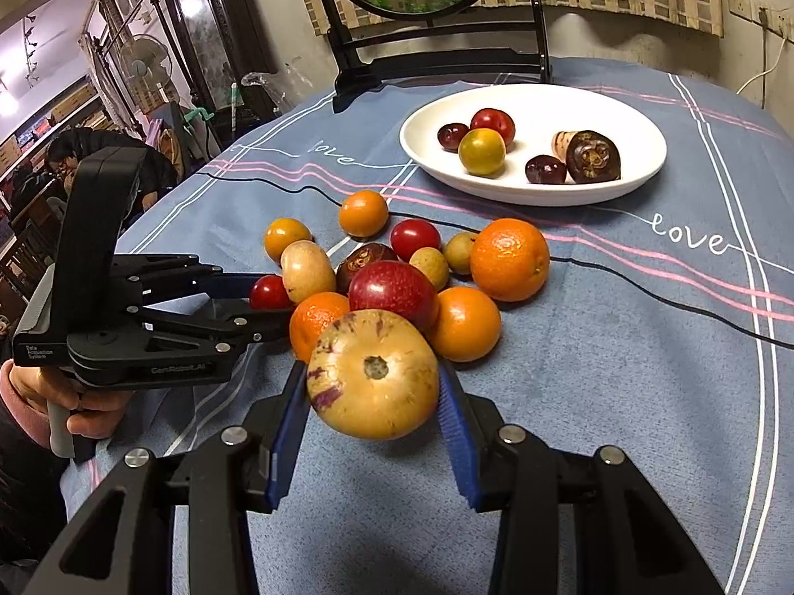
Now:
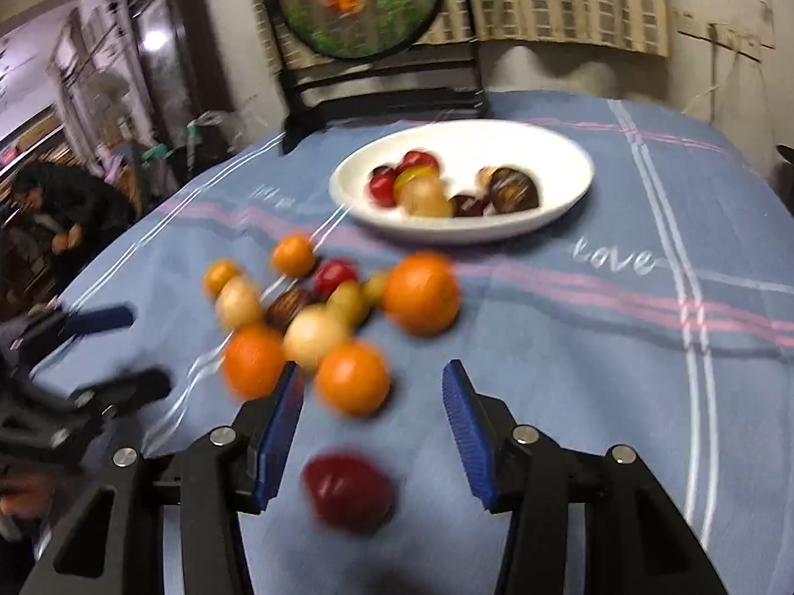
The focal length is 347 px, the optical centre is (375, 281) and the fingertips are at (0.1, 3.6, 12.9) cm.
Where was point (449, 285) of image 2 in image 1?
[541, 248]
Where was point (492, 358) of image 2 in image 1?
[581, 330]
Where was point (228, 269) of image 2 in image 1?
[293, 224]
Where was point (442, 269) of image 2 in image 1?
[534, 231]
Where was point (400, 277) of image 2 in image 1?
[488, 238]
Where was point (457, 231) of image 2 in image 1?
[541, 192]
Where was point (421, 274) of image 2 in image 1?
[513, 236]
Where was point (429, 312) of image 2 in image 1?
[521, 276]
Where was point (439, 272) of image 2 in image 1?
[532, 234]
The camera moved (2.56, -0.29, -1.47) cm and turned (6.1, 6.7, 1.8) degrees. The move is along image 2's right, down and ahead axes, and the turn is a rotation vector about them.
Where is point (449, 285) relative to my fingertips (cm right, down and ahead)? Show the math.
Match in image 1: (541, 248)
Lens distortion: too large to triangulate
Estimated depth ≈ 19.0 cm
Right of the camera = (x - centre x) × depth / focal length = (449 - 375) × 19.0 / 347 = 4.1 cm
Down from the camera = (y - centre y) × depth / focal length = (285 - 281) × 19.0 / 347 = 0.2 cm
From the fingertips = (right, down, depth) - fingertips = (4.1, 0.2, 19.0) - (0.1, 3.6, 12.9) = (4.0, -3.4, 6.1) cm
Would the fingertips close on that exact spot? no
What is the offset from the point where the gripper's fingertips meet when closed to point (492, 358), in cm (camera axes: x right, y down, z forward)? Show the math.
Match in image 1: (581, 330)
Lens distortion: too large to triangulate
Estimated depth ≈ 18.0 cm
Right of the camera ≈ 6.4 cm
Down from the camera ≈ 4.2 cm
From the fingertips = (right, down, depth) - fingertips = (6.4, 4.2, 18.0) - (0.1, 3.6, 12.9) = (6.3, 0.6, 5.1) cm
Would the fingertips close on that exact spot? no
